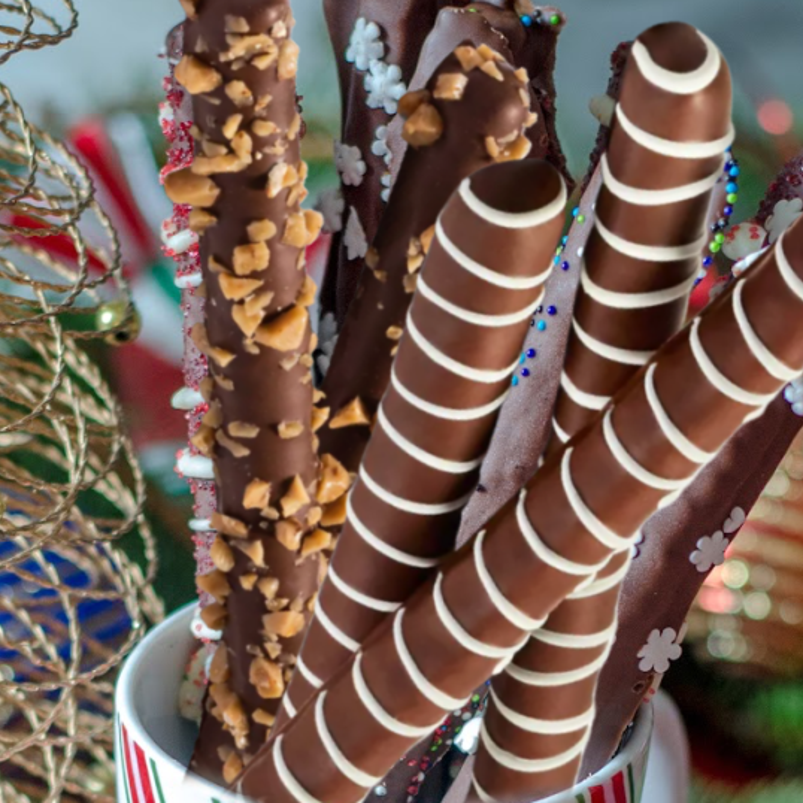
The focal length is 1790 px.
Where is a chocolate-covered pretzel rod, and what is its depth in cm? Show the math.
Location: (615, 348)
Opposite edges: (529, 794), (682, 23)
Size in pixels = sqrt((682 - 529)^2 + (794 - 23)^2) = 786 px
True size: about 10.1 cm
Distance = focal length * true size / size in pixels = 1790 * 10.1 / 786 = 23.0 cm
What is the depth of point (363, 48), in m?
0.295
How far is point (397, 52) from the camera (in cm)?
29.3
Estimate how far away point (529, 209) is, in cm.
21.8
